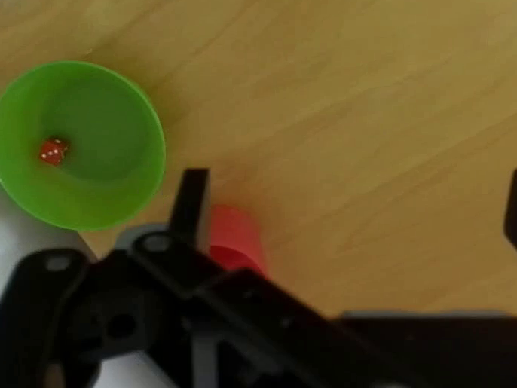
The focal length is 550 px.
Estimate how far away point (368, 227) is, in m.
0.43
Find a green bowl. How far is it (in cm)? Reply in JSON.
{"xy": [103, 129], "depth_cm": 41.1}
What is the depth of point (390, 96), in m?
0.40
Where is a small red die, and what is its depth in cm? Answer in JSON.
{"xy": [52, 151], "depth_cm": 40.6}
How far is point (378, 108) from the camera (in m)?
0.40
